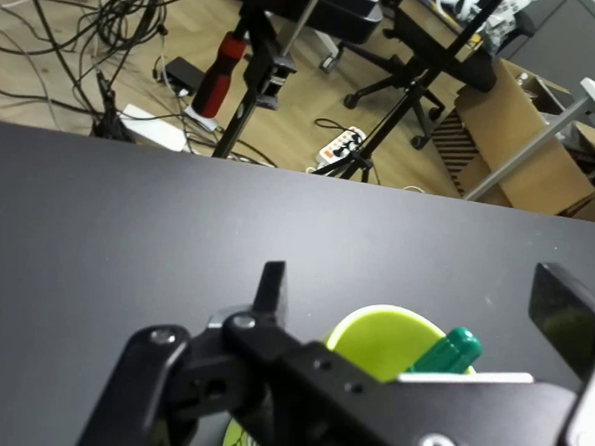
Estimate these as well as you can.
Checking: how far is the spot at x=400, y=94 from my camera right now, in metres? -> 2.443 m
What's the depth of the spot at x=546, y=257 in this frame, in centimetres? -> 50.8 cm
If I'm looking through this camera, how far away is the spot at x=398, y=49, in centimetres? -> 249.1 cm
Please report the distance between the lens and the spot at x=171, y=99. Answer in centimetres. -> 150.1 cm
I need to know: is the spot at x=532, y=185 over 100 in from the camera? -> no
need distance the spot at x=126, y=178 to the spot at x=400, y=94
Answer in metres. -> 2.355 m
